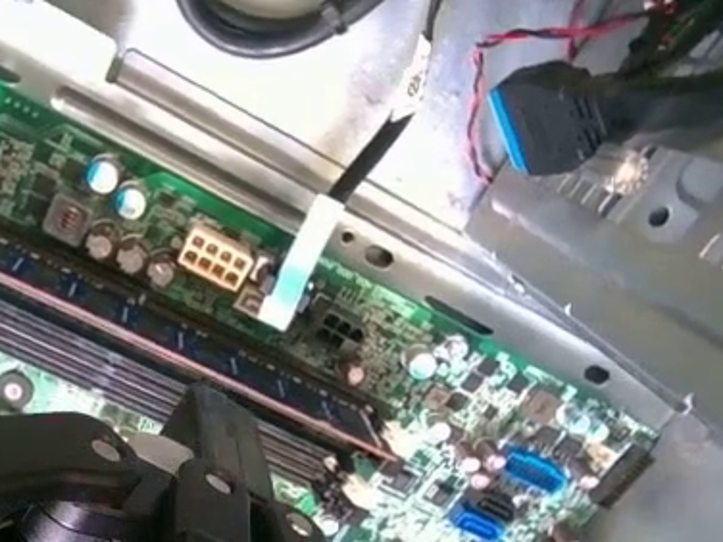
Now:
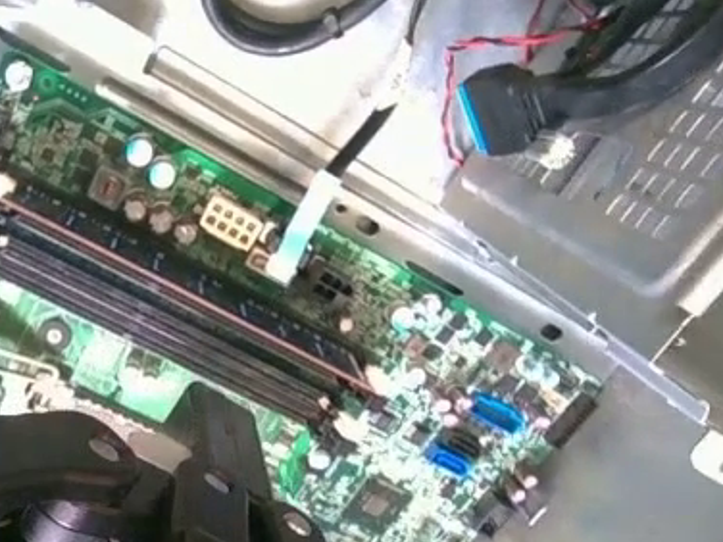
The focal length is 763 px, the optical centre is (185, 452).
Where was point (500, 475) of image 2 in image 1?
[537, 538]
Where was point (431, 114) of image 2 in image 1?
[454, 123]
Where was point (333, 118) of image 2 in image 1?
[336, 129]
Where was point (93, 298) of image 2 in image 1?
[55, 349]
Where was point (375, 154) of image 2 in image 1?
[386, 171]
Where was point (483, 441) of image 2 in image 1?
[517, 501]
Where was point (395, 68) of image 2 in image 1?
[411, 69]
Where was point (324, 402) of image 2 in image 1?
[330, 463]
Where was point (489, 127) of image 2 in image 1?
[530, 140]
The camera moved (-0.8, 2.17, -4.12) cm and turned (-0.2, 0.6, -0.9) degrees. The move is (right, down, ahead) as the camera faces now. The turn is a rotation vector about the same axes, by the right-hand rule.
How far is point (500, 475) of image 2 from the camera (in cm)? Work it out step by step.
In image 1: (537, 538)
Lens distortion: small
With the camera's turn undone = (537, 538) rotated by (0.2, -0.6, 0.9) degrees = (526, 540)
Disparity in y = 540 - 475 = 65 px
Pixels from centre = 540 - 452 = 88 px
Depth = (focal length × move down - pixels from centre × move ahead) / disparity = (763 × 2.17 - 88 × (-4.12)) / 65 = (1655.71 - (-362.56)) / 65 = 2018.27 / 65 = 31.1 cm
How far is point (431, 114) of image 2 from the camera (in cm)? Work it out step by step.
In image 1: (454, 123)
Lens distortion: small
With the camera's turn undone = (454, 123) rotated by (0.2, -0.6, 0.9) degrees = (451, 125)
Disparity in x = 451 - 431 = 20 px
Pixels from centre = 451 - 185 = 266 px
Depth = (focal length × move right - pixels from centre × move ahead) / disparity = (763 × (-0.8) - 266 × (-4.12)) / 20 = (-610.4 - (-1095.92)) / 20 = 485.52 / 20 = 24.3 cm
